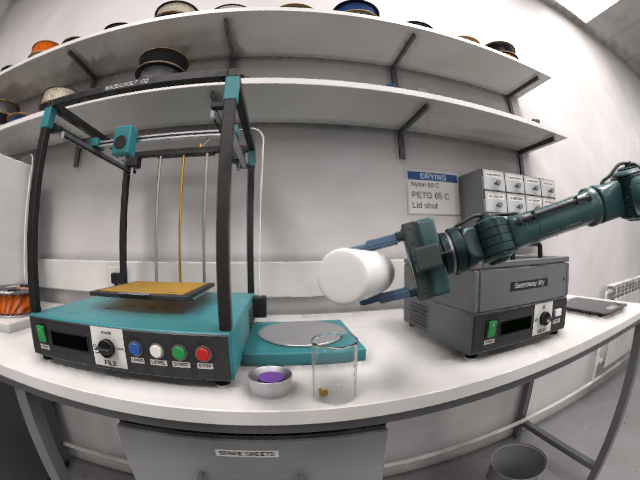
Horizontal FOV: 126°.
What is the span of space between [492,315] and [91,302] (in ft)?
3.009

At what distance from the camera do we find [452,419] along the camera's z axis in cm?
109.1

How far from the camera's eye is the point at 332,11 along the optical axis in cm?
78.6

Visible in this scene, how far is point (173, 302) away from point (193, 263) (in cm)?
29.2

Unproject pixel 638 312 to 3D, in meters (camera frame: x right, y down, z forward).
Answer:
(1.039, 0.237, 0.513)

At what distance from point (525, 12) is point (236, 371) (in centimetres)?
268.9

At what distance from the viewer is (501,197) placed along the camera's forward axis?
38.08 inches

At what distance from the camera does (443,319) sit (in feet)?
1.976

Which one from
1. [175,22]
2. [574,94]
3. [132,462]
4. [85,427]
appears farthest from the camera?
[574,94]

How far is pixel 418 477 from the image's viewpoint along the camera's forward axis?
986 millimetres

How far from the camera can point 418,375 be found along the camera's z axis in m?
0.465

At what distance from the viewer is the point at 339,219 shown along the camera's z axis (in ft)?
3.437

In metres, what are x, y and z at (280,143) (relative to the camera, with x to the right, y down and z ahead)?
(-0.146, -0.356, 1.028)

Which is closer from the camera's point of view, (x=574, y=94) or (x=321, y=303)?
(x=321, y=303)

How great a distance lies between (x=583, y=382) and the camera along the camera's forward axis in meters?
1.249

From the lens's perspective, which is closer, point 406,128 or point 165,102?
point 165,102

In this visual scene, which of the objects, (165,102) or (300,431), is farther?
(165,102)

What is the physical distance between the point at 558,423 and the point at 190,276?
2118 millimetres

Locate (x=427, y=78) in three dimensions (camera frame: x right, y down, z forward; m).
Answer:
(0.491, -0.738, 1.128)

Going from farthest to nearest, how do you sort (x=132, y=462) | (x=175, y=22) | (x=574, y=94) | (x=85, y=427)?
(x=574, y=94) → (x=85, y=427) → (x=175, y=22) → (x=132, y=462)

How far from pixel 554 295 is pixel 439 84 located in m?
1.044

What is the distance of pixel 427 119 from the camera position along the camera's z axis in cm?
97.4

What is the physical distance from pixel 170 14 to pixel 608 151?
9.251 ft
